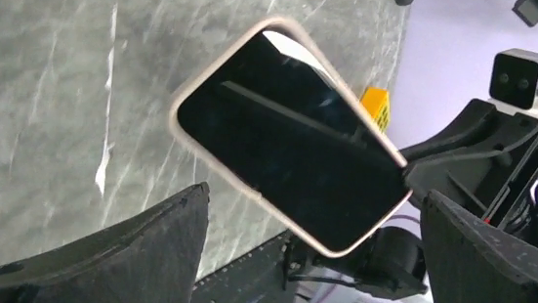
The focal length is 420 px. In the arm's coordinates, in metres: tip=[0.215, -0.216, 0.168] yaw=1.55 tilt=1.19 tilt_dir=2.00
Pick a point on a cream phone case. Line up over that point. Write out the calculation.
Cream phone case: at (278, 23)
Going straight down, the gripper lands at: (32, 118)
Gap right in the picture ≈ 0.048 m
Gap up in the picture ≈ 0.047 m
Picture right, in the arm's axes = (cos(yaw), sin(yaw)) = (cos(1.55), sin(1.55)) = (0.021, 1.000)
Picture up, in the arm's axes = (-sin(yaw), cos(yaw)) = (-1.000, 0.021)
Move = gap right · picture right + gap up · picture up = 0.048 · (0.021, 1.000) + 0.047 · (-1.000, 0.021) = (-0.046, 0.049) m
New position = tip + move = (0.215, -0.216) + (-0.046, 0.049) = (0.169, -0.167) m
Length of the move = √((-0.046)² + 0.049²) = 0.067 m
Lined up to begin with (within 0.02 m)? 0.067 ≥ 0.02, so no
